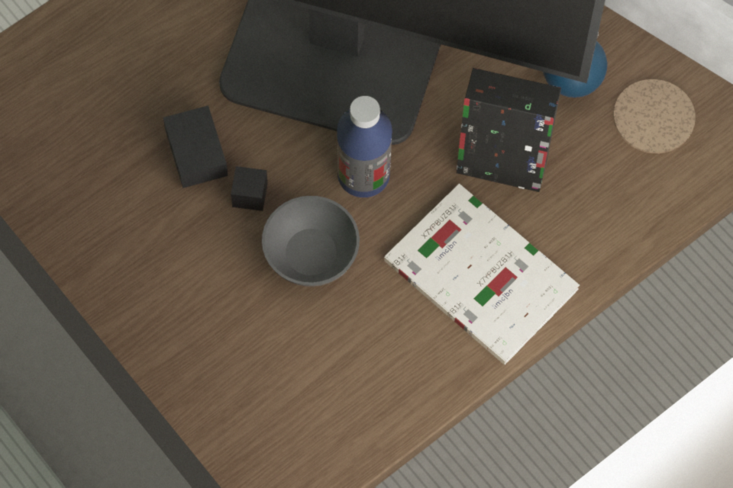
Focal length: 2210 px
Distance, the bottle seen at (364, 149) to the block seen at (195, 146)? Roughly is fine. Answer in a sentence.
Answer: As the crow flies, the bottle seen at (364, 149) to the block seen at (195, 146) is 0.2 m.
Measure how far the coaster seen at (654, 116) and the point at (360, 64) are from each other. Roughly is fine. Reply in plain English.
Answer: Straight-line distance, the coaster seen at (654, 116) to the point at (360, 64): 0.3 m.
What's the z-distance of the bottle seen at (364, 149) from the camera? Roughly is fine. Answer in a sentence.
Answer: Looking through the camera, the bottle seen at (364, 149) is about 2.3 m away.
